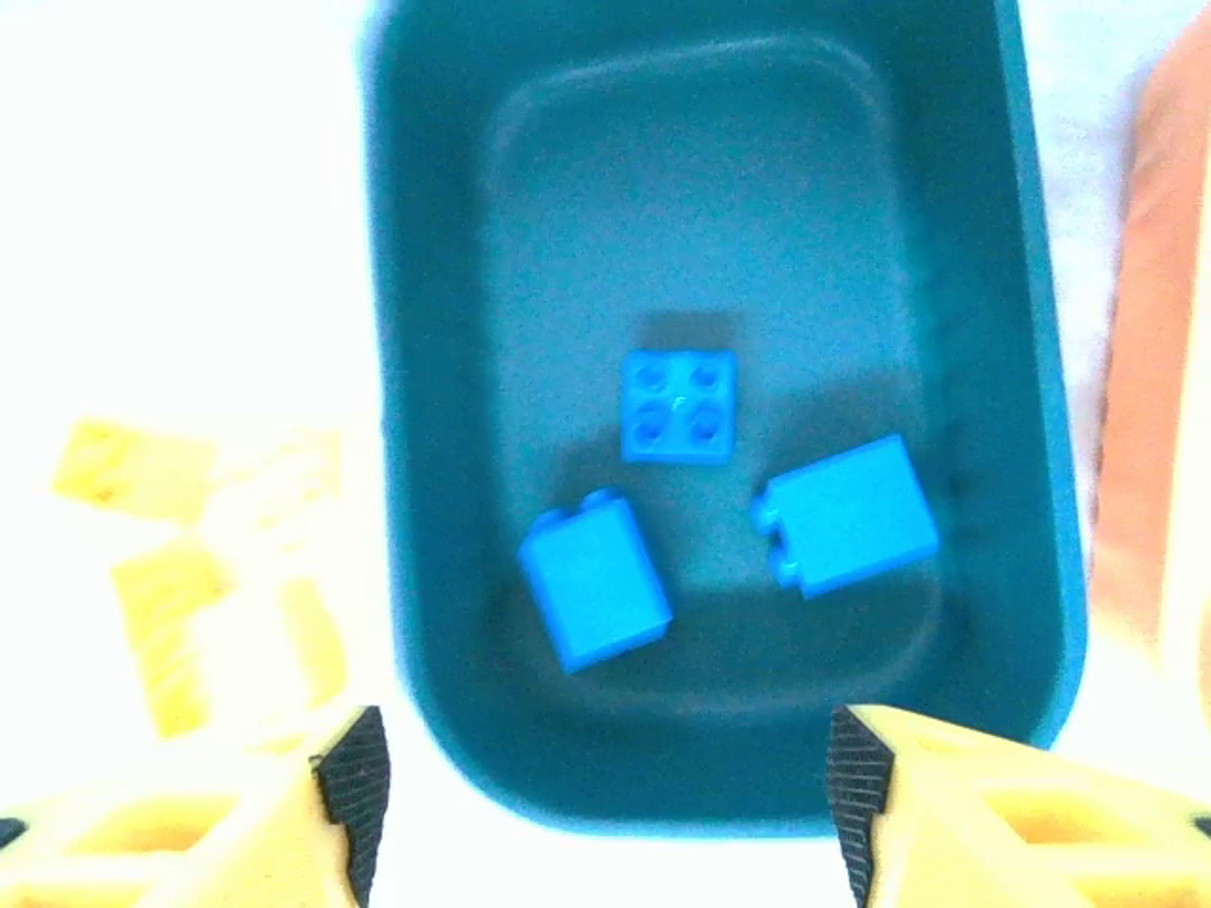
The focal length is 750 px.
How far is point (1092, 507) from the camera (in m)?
0.220
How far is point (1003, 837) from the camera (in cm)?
6.1
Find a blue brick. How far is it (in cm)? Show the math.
Position in the image: (678, 392)
Edges: (621, 407), (735, 407)
Apparent size = 735 - 621 = 114 px
Real size: about 3.4 cm
Depth = focal length * real size / apparent size = 750 * 3.4 / 114 = 22.4 cm
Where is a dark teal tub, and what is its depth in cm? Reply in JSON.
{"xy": [788, 184], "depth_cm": 24.4}
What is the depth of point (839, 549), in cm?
20.6
